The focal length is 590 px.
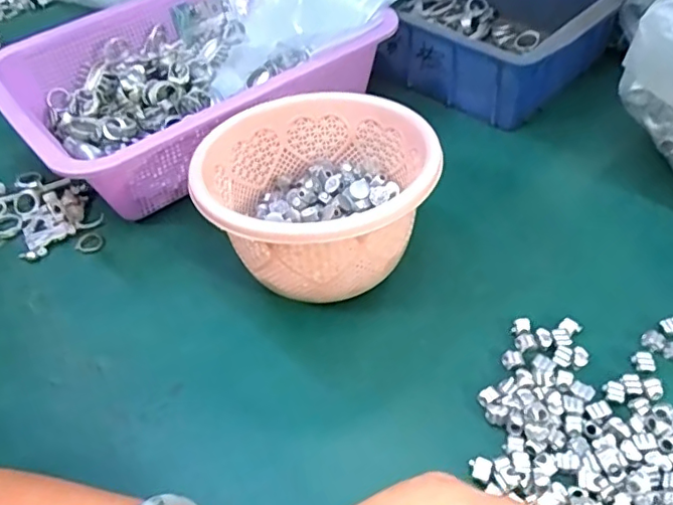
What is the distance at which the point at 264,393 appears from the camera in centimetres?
35.5

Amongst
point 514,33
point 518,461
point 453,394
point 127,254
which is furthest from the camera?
point 514,33

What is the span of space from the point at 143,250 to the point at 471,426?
0.871ft

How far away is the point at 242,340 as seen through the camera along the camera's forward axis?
0.381 metres

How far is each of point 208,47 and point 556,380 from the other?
0.412 m

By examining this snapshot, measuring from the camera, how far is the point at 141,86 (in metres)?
0.527

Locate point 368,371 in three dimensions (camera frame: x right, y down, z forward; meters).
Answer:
(0.020, 0.072, 0.358)

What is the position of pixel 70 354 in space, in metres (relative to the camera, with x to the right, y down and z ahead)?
(-0.171, 0.066, 0.380)

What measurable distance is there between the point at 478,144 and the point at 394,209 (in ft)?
0.716

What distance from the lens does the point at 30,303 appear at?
1.342 ft

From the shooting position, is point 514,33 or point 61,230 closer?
point 61,230

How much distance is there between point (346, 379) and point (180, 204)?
205 millimetres

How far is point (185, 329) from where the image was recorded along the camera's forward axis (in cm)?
39.1

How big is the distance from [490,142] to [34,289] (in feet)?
1.225

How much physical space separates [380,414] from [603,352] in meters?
0.136

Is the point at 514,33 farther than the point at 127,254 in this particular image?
Yes

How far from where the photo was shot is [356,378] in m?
0.356

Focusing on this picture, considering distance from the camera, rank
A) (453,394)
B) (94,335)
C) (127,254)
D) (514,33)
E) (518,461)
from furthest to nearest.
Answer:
1. (514,33)
2. (127,254)
3. (94,335)
4. (453,394)
5. (518,461)

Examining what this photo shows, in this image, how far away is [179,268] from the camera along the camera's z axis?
0.424 m

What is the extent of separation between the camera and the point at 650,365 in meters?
0.337

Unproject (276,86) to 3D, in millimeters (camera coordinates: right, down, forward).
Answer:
(-45, -124, 439)

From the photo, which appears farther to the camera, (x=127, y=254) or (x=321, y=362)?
(x=127, y=254)

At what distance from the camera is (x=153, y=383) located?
36.1cm
